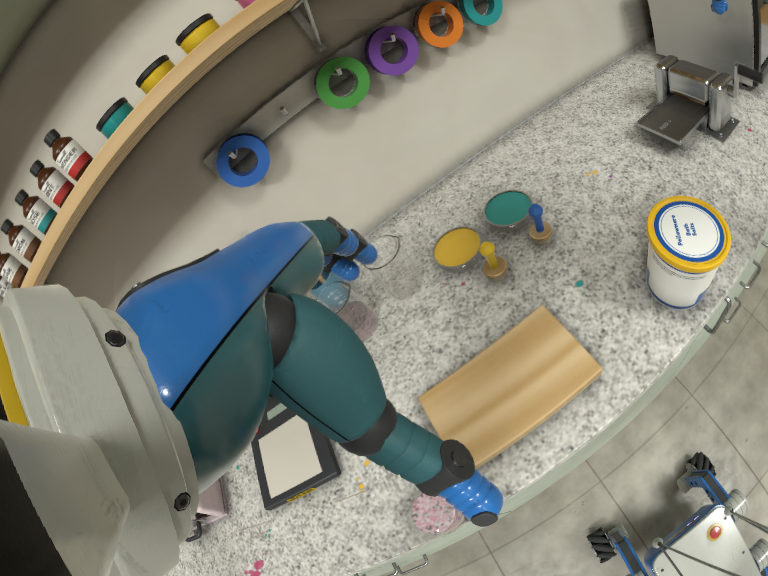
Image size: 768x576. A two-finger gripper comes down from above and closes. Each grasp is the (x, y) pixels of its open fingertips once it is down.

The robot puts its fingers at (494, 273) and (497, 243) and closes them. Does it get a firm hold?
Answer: Yes

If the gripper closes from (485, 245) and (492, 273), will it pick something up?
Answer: Yes

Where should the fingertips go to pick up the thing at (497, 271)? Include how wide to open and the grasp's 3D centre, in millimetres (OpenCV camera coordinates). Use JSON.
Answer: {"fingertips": [[478, 263], [503, 252]], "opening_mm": 43, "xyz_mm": [163, -46, 504]}

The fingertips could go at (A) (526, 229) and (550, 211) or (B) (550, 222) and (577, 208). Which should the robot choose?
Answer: A

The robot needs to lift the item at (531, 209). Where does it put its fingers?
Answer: [[525, 224], [551, 217]]

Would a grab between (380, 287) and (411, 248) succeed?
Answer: Yes

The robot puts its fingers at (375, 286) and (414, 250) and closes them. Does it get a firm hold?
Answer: Yes

